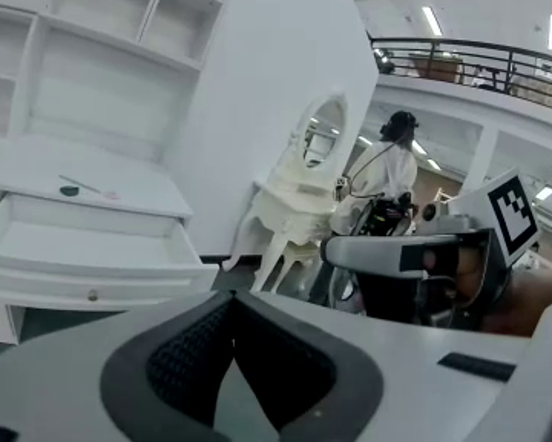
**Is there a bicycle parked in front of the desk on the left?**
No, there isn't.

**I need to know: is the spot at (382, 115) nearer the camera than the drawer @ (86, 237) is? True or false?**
false

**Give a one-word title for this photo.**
Furniture

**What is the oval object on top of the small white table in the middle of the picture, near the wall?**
A mirror

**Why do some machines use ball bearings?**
Ball bearings reduce friction so that parts can turn smoothly.

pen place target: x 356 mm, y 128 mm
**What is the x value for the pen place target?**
356 mm

